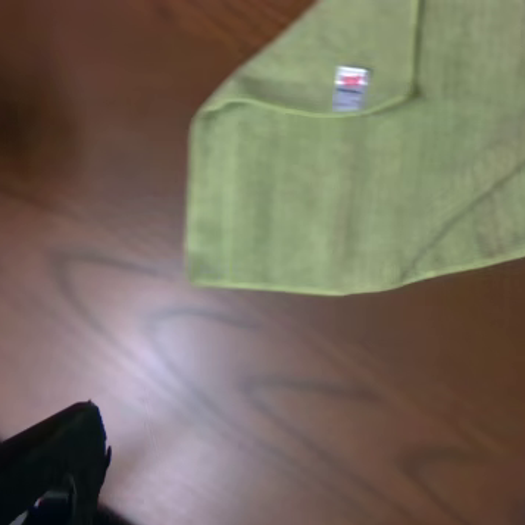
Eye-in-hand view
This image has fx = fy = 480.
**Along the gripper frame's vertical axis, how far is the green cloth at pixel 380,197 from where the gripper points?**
down: 1.4 inches

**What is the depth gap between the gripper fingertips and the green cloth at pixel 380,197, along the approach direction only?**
11.1 inches

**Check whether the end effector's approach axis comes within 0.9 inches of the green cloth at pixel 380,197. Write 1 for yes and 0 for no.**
0

